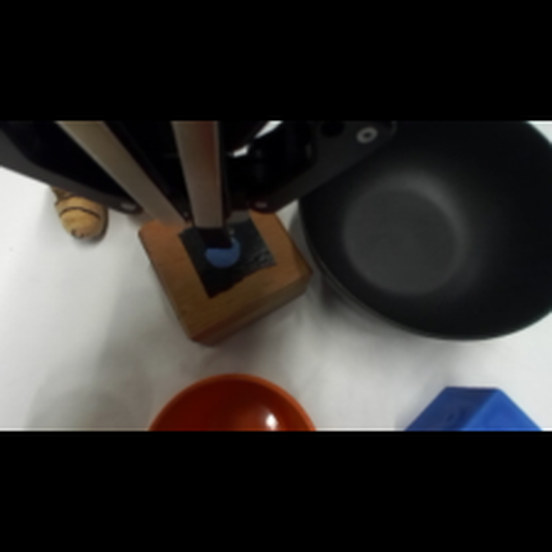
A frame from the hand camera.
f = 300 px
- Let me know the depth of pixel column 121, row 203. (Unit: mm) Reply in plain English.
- That's 105 mm.
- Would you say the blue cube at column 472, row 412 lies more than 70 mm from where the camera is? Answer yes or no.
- Yes.
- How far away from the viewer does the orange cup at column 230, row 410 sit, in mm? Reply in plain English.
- That's 198 mm.
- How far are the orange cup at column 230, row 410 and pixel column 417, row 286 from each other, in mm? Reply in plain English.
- roughly 162 mm
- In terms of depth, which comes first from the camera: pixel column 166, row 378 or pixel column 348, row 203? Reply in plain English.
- I'd say pixel column 166, row 378.
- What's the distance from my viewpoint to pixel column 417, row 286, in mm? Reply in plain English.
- That's 226 mm.
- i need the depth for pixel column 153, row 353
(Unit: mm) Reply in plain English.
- Somewhere near 214 mm.
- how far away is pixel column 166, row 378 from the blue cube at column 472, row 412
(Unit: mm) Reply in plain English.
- They're about 189 mm apart.
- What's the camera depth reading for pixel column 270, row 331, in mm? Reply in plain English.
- About 219 mm.
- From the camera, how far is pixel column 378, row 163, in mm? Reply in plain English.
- Its depth is about 245 mm.
